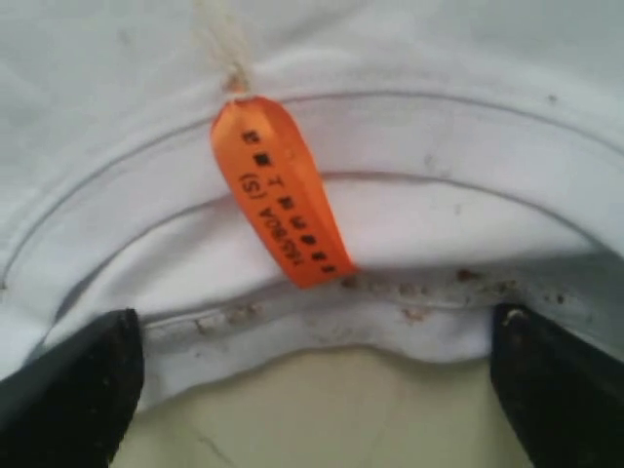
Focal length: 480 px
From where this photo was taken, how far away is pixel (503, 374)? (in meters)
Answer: 0.113 meters
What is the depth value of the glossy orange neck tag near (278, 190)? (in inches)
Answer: 4.0 inches
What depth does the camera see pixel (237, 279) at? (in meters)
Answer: 0.114 meters
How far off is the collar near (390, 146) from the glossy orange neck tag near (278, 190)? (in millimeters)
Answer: 26 millimeters
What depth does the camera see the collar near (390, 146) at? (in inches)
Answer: 4.1 inches
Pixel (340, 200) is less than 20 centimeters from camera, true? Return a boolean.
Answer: true
